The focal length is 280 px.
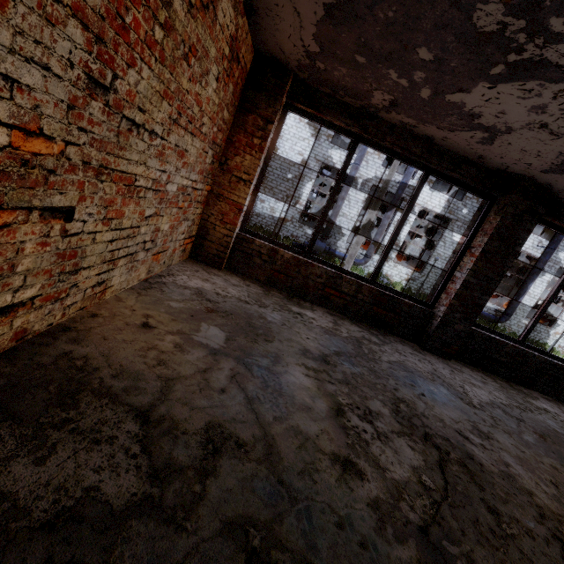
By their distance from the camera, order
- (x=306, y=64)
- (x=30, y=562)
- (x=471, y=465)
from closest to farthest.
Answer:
1. (x=30, y=562)
2. (x=471, y=465)
3. (x=306, y=64)

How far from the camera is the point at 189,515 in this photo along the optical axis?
1272 mm

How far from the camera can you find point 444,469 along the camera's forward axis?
2273 millimetres

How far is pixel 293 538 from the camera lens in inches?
53.2

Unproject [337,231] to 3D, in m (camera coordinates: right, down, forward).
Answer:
(4.77, -4.32, 24.05)

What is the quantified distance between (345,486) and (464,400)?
2.88 metres

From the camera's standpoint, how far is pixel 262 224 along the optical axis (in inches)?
945

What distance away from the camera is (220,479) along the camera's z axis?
1480 millimetres

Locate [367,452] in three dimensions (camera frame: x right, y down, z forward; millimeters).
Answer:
(634, 1272, 2104)

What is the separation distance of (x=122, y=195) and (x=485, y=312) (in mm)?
29419

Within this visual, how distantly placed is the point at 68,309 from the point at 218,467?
162 centimetres

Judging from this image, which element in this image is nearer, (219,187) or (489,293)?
(219,187)

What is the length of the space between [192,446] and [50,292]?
138 cm

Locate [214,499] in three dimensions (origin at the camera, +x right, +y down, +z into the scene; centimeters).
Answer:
(-33, 106, 138)

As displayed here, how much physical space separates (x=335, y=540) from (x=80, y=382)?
5.46ft

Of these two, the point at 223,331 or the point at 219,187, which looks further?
the point at 219,187

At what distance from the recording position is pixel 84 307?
2.34m

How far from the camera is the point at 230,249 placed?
4.98 metres

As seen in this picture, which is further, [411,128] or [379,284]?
[379,284]

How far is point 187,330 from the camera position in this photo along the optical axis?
268cm

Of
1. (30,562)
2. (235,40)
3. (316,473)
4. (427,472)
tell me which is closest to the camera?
(30,562)

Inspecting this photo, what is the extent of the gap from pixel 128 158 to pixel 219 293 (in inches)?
82.3

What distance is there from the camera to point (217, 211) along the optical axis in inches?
182
